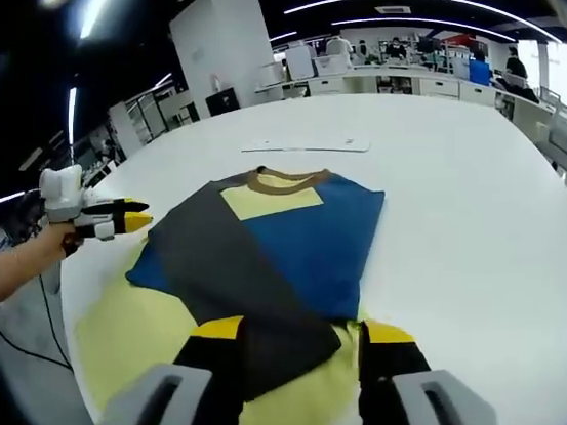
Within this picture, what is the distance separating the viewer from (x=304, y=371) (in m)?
0.118

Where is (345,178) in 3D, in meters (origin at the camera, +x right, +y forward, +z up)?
(0.083, 0.284, 0.046)

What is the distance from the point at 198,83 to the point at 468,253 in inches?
132.50

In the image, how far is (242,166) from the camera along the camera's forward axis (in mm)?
426

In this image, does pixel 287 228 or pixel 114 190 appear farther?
pixel 114 190

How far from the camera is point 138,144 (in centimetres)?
498.0

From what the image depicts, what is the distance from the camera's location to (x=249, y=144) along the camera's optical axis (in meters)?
0.529

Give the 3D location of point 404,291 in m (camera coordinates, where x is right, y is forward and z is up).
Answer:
(0.096, 0.145, -0.063)

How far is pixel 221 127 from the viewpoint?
85.3cm

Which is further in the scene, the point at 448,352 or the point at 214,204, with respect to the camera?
the point at 214,204

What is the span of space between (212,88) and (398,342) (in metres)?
3.049

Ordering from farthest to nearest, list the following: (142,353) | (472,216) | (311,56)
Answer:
(311,56), (472,216), (142,353)

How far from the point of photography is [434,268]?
0.490ft

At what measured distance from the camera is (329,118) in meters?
0.555

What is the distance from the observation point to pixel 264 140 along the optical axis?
0.521m

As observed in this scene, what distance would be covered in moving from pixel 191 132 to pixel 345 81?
5.489 ft

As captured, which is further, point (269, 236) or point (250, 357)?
point (269, 236)

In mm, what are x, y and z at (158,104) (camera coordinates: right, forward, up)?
(-3750, 5074, 3199)

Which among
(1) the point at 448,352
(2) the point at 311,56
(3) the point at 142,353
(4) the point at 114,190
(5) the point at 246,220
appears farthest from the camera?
(2) the point at 311,56

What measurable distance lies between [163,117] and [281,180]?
6.766 meters

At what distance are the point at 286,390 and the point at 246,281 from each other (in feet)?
0.348

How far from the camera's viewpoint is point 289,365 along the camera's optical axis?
4.90 inches

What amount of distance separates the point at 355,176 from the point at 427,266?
0.170 meters
